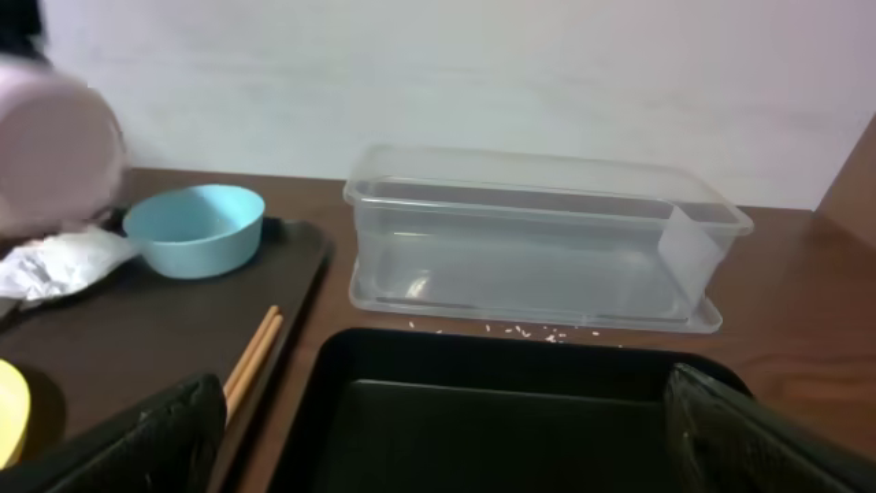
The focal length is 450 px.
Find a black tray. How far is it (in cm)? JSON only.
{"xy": [520, 425], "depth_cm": 28.8}
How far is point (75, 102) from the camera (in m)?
0.275
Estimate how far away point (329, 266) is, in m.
0.434
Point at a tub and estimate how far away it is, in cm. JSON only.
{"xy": [533, 240], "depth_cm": 37.3}
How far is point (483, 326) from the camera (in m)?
0.368
